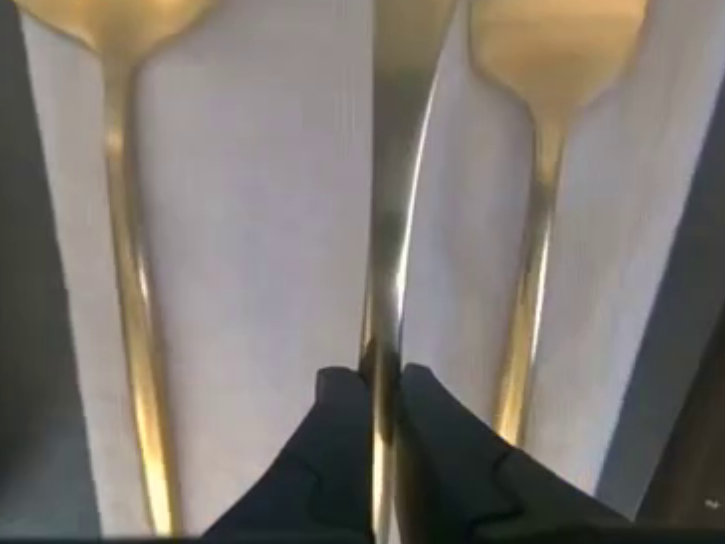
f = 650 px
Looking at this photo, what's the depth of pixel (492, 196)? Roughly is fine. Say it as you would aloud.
Five inches.
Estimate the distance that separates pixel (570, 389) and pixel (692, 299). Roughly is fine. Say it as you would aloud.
One inch.
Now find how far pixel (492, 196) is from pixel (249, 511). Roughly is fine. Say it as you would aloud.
Three inches.
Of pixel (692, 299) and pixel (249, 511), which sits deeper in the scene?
Pixel (692, 299).
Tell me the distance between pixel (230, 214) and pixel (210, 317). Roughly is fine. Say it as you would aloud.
One inch.
